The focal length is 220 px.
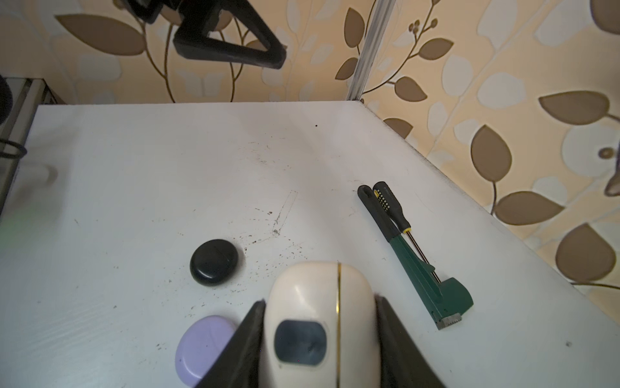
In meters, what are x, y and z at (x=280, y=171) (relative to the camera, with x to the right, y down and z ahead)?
(-0.062, -0.032, 0.391)

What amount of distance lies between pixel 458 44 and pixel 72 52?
2.498 ft

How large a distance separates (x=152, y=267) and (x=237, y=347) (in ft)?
0.755

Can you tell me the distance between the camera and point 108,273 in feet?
0.734

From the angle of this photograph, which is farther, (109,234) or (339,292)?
(109,234)

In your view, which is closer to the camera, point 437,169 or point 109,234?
point 109,234

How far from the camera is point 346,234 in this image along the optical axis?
1.083 ft

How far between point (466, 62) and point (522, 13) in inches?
4.02

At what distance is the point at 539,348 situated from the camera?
0.921 ft

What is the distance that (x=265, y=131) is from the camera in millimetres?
466

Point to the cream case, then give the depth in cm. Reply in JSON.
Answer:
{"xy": [316, 335], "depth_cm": 7.2}

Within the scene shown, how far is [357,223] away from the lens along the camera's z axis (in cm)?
35.2

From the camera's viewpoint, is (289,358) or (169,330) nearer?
(289,358)

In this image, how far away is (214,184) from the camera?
336 millimetres

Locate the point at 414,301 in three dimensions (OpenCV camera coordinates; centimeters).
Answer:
(13.0, 13.6, 28.3)

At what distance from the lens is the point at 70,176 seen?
0.288 m

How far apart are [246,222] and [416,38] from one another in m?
0.590

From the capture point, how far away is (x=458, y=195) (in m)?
0.482
